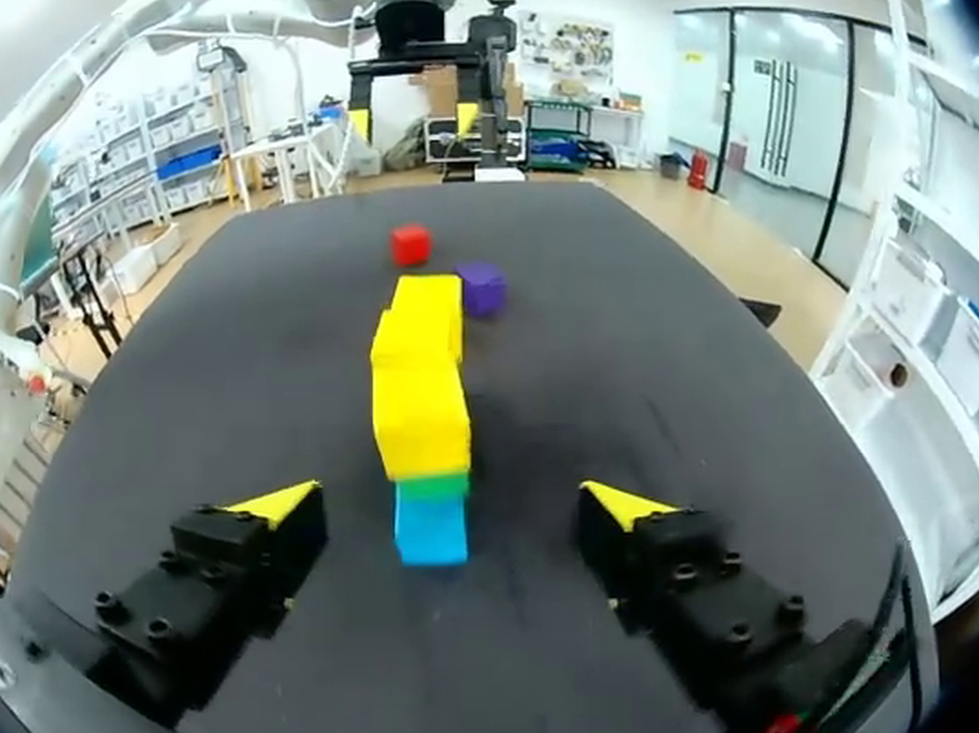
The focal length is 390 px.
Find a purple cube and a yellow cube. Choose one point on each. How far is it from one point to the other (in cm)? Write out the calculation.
Purple cube: at (483, 282), depth ~ 30.0 cm
Yellow cube: at (419, 402), depth ~ 12.6 cm
Difference in the image plane ~ 7.7 cm
Depth difference = 30.0 - 12.6 = 17.4 cm
Distance = sqrt(difference in the image plane**2 + depth difference**2) = sqrt(7.7**2 + 17.4**2) = 19.0 cm
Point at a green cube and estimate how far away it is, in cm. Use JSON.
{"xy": [450, 484], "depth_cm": 15.1}
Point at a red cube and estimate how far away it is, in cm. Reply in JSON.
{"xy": [410, 239], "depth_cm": 37.5}
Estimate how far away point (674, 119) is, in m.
3.747
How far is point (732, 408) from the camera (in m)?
0.226
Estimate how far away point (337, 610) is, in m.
0.141
